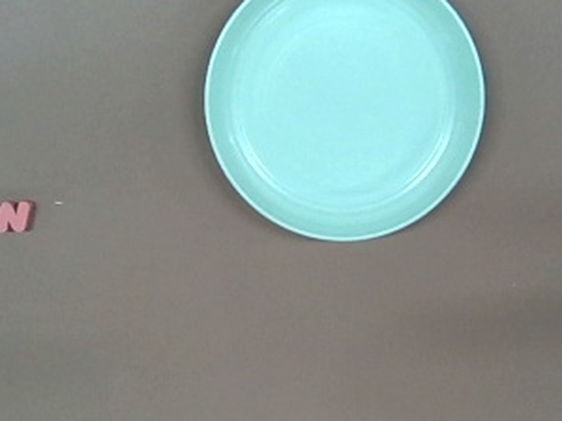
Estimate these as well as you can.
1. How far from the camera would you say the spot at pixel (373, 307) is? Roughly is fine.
Roughly 23 inches
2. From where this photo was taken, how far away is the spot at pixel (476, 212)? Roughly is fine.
Roughly 22 inches
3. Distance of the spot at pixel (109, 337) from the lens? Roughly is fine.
Roughly 24 inches
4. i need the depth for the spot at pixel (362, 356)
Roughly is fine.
Roughly 23 inches
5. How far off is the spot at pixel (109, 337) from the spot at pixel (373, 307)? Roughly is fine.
Roughly 9 inches
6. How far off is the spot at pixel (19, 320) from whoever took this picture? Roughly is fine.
Roughly 24 inches
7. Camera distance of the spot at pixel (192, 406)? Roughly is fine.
Roughly 24 inches
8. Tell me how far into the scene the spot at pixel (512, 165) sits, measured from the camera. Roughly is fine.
Roughly 22 inches
